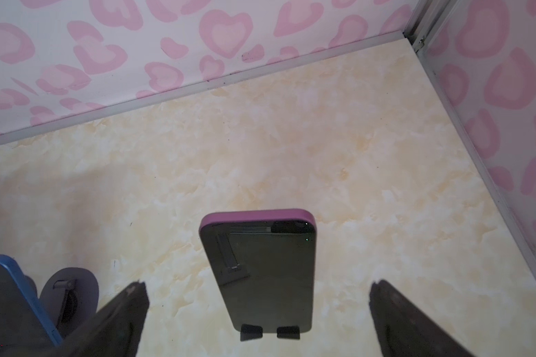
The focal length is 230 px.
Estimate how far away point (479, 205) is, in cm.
26.3
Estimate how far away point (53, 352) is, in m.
0.063
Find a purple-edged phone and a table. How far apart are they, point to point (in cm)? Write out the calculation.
Purple-edged phone: pixel (264, 241), depth ≈ 14.2 cm
Table: pixel (285, 135), depth ≈ 32.2 cm
Difference across the image ≈ 8.9 cm
Depth difference = 32.2 - 14.2 = 18.0 cm
Distance = √(difference across the image² + depth difference²) = √(8.9² + 18.0²) = 20.1 cm
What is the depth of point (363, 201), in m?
0.280
